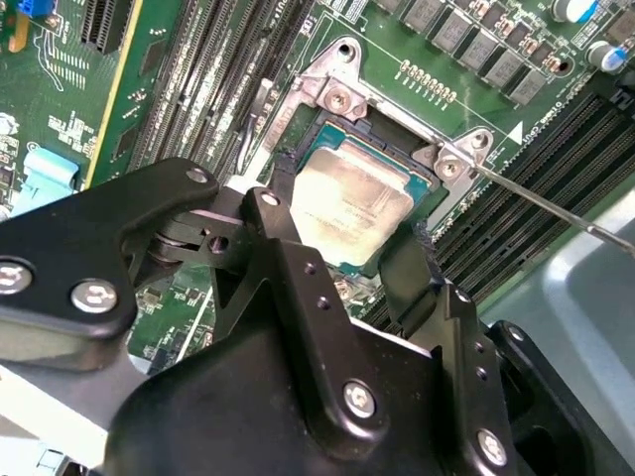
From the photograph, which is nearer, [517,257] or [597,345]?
[597,345]

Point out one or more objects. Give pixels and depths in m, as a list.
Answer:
- cpu [348, 193]: 0.143 m

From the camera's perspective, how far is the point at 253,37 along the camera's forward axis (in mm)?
120

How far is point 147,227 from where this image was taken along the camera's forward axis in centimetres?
8.2

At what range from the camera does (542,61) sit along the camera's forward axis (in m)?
0.12

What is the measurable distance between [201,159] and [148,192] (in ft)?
0.19

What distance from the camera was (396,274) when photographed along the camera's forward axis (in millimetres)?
142

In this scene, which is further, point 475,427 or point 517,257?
point 517,257

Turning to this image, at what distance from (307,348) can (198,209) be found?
4.9cm

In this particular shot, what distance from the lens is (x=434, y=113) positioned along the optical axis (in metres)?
0.13

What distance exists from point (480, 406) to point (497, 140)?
9.7 centimetres

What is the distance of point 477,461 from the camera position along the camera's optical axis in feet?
0.21

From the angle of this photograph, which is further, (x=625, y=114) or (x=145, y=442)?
(x=625, y=114)

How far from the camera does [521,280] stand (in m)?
0.17

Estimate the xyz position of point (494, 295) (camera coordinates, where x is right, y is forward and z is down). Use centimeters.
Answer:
(8.1, 17.8, 2.7)

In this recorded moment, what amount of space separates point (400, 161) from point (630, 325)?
0.313ft

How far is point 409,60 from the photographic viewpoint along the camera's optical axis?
0.12 metres

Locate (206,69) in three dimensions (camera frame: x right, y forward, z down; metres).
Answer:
(-0.035, 0.126, -0.053)
